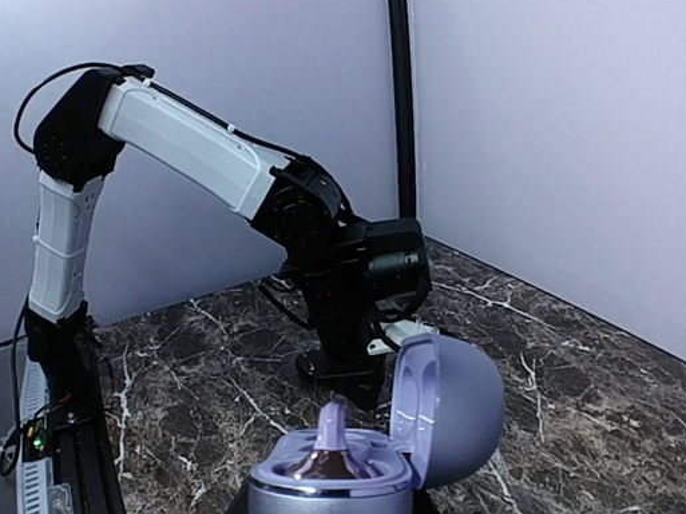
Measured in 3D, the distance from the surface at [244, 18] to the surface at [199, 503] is 76.7 centimeters.
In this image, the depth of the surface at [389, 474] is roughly 6.8 centimeters.
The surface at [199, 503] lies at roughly 40.2 centimeters from the camera.
